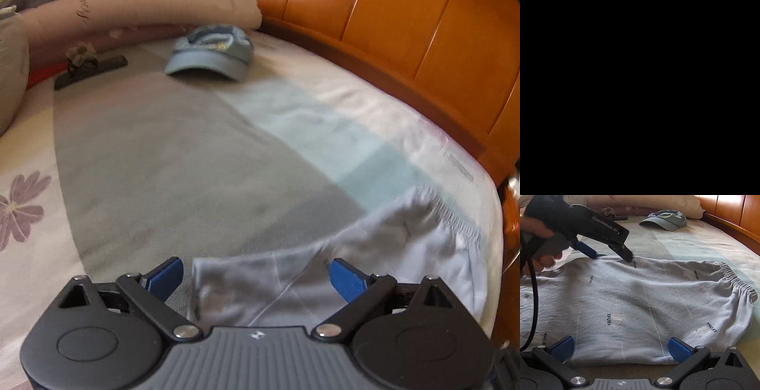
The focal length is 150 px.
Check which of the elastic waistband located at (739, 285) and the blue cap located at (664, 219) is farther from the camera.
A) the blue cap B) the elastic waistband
A)
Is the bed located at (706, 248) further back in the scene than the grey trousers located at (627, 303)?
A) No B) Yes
B)
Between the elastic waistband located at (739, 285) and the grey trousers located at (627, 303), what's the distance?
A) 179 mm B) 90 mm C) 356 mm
A)
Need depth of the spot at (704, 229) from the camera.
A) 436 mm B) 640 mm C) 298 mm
B)
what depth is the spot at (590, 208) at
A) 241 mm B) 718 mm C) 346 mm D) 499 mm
B)
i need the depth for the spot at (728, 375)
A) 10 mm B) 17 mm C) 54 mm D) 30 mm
C)
